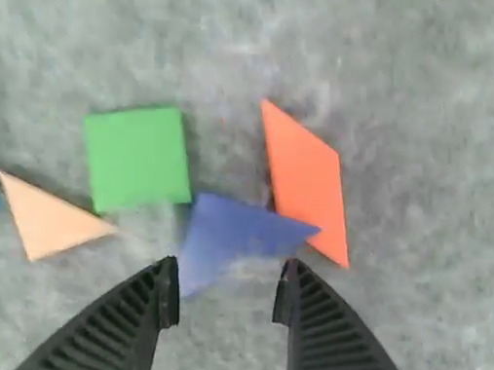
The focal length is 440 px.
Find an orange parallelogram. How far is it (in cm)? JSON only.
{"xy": [305, 180], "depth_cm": 16.8}
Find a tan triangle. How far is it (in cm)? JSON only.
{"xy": [47, 224], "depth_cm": 16.1}
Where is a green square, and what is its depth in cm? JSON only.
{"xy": [134, 156], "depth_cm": 15.9}
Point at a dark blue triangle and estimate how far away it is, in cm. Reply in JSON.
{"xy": [227, 236], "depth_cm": 16.7}
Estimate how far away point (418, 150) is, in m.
0.181
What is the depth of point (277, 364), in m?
0.186
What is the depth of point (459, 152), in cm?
18.4
